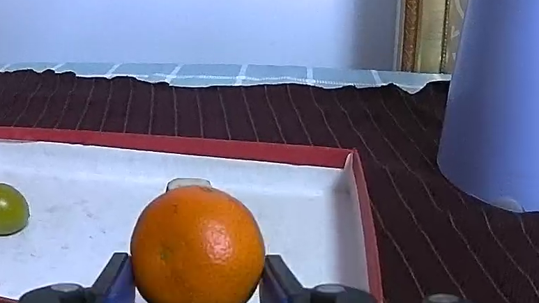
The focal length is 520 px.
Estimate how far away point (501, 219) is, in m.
0.318
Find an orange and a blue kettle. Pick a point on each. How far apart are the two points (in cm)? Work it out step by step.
Orange: at (196, 248), depth ≈ 12.5 cm
Blue kettle: at (537, 113), depth ≈ 31.5 cm
Difference across the image ≈ 24.8 cm
Depth difference = 31.5 - 12.5 = 19.0 cm
Distance = √(difference across the image² + depth difference²) = √(24.8² + 19.0²) = 31.2 cm
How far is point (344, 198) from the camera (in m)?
0.354
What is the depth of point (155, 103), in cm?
56.1
